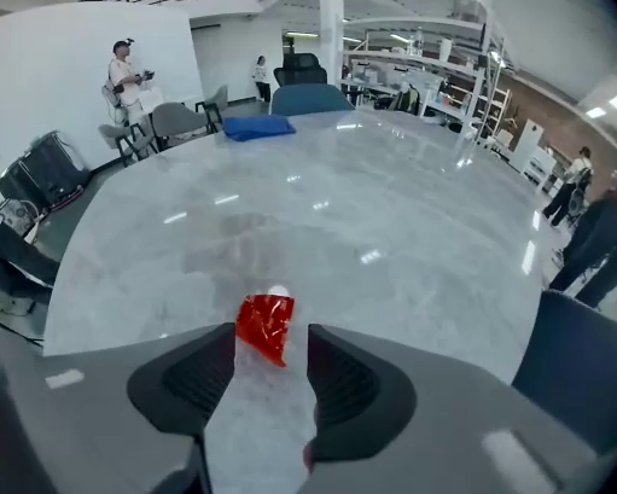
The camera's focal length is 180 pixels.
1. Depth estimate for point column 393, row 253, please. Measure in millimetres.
184 millimetres
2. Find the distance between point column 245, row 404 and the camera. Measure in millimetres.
101 millimetres
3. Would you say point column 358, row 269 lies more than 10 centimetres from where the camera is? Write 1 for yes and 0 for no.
1
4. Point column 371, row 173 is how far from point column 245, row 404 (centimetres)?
32.4 centimetres
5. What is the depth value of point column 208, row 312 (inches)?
5.5 inches
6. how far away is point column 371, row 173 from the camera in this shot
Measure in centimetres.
28.1 centimetres
